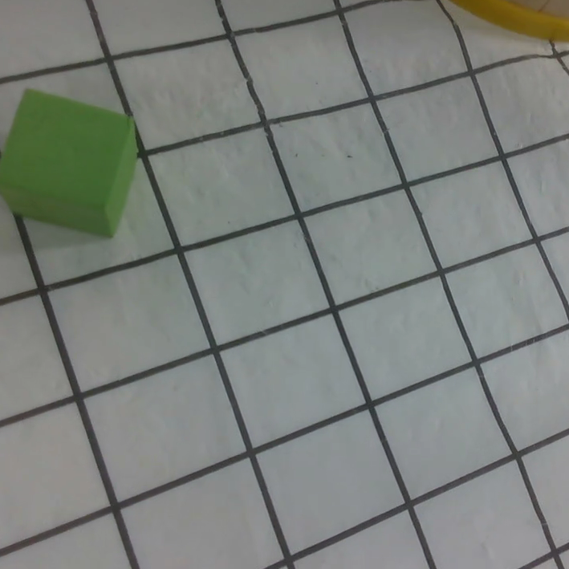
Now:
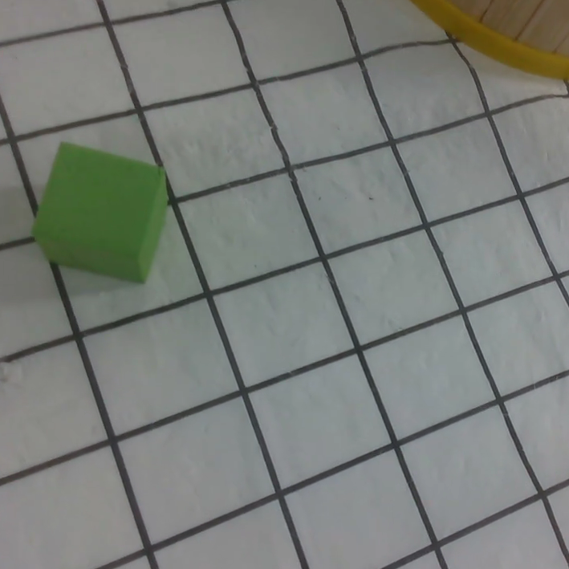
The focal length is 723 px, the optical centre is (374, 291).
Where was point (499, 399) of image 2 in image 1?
[475, 361]
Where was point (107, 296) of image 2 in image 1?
[74, 250]
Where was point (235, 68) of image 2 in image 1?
[210, 18]
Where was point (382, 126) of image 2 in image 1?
[362, 82]
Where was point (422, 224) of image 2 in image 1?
[401, 183]
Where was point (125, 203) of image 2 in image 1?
[91, 151]
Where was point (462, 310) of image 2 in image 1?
[440, 272]
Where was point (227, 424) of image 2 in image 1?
[197, 382]
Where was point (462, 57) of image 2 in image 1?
[446, 13]
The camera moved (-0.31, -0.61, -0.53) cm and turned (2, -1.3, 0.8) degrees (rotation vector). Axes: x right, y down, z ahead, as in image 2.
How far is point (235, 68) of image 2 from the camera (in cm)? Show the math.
Match in image 1: (210, 18)
Lens distortion: small
With the camera's turn undone = (210, 18) rotated by (-2, 1.3, -0.8) degrees = (226, 50)
Parallax in y = 50 − 68 = -18 px
Pixels from centre = 50 − 291 = -241 px
Depth = (focal length × move down − pixels from centre × move ahead) / parallax = (723 × (-0.61) − (-241) × (-0.53)) / (-18) = (-441.03 − 127.73) / (-18) = -568.76 / (-18) = 31.6 cm
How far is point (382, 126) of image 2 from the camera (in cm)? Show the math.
Match in image 1: (362, 82)
Lens distortion: small
With the camera's turn undone = (362, 82) rotated by (-2, 1.3, -0.8) degrees = (376, 109)
Parallax in y = 109 − 126 = -17 px
Pixels from centre = 109 − 291 = -182 px
Depth = (focal length × move down − pixels from centre × move ahead) / parallax = (723 × (-0.61) − (-182) × (-0.53)) / (-17) = (-441.03 − 96.46) / (-17) = -537.49 / (-17) = 31.6 cm
